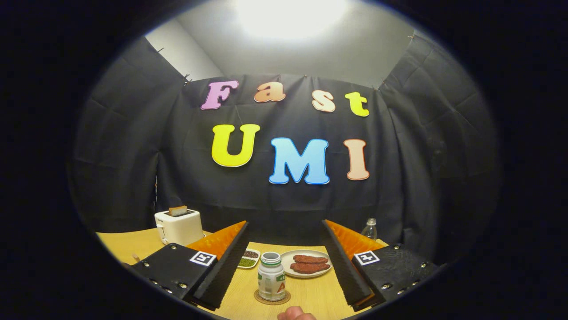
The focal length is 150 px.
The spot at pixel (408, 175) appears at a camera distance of 72.3 centimetres.
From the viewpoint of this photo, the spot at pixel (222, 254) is 7.4 centimetres away.
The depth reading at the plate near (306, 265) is 38.4 centimetres.
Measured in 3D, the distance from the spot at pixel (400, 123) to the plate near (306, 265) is 116.8 centimetres.
